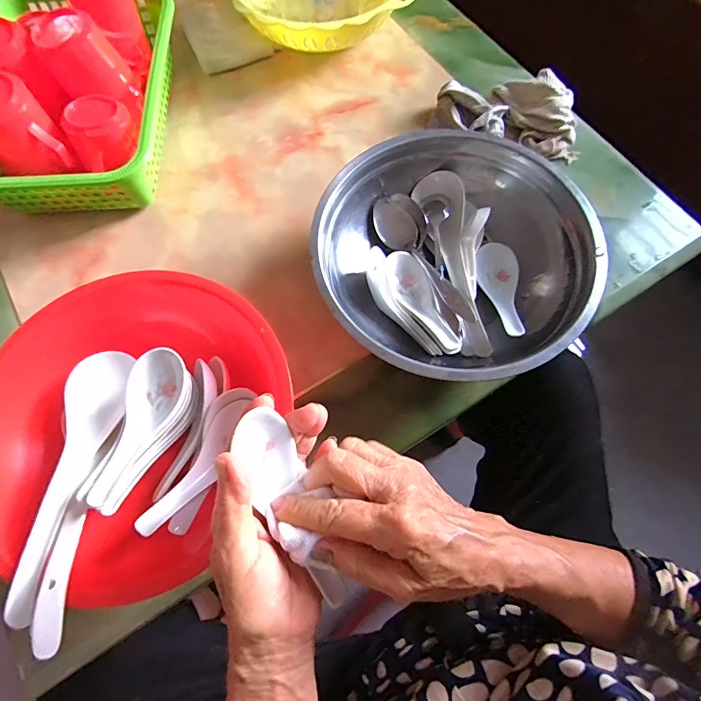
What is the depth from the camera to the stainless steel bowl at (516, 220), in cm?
40.7
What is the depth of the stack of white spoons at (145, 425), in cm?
33.6
